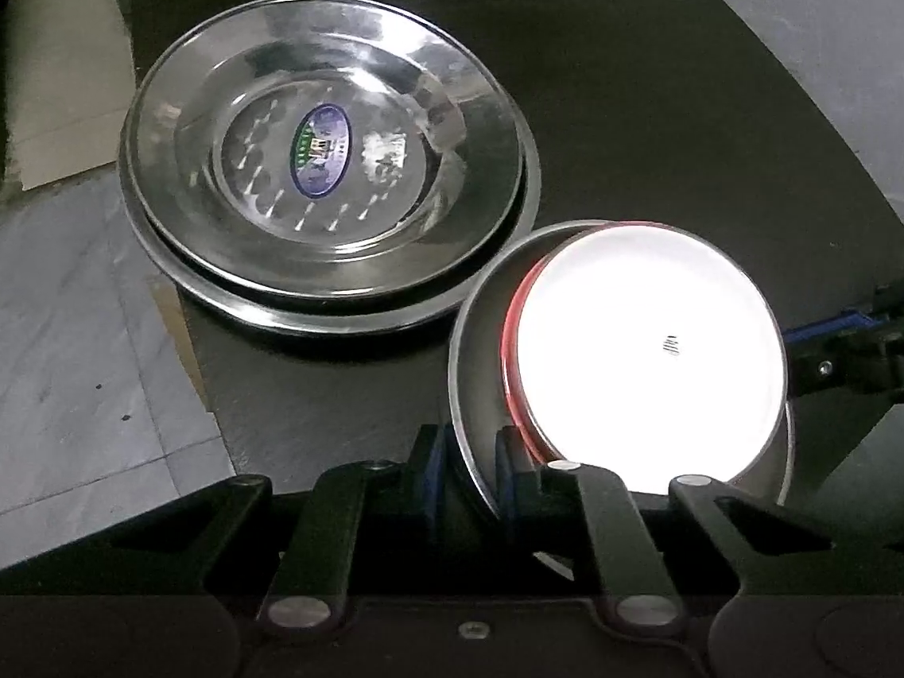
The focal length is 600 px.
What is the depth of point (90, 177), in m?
1.000
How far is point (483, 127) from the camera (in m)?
0.246
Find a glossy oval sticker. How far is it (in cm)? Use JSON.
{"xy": [319, 148], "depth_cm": 23.5}
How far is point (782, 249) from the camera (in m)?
0.308
